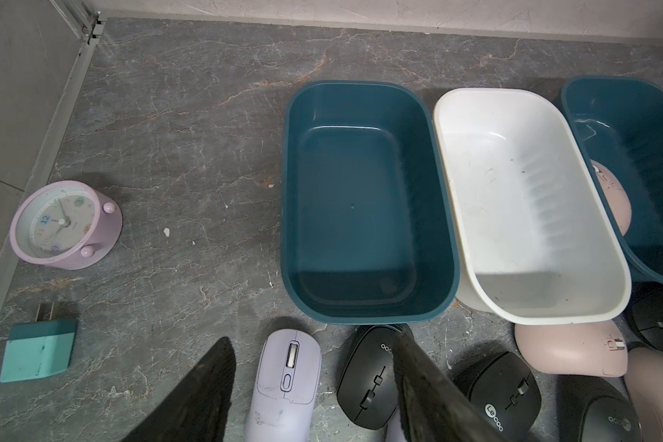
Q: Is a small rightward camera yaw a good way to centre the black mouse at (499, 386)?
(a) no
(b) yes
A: (b) yes
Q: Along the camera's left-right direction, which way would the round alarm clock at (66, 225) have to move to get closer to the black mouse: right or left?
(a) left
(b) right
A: (b) right
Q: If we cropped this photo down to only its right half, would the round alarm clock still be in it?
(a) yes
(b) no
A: (b) no
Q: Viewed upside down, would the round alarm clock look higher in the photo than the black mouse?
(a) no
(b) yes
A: (a) no
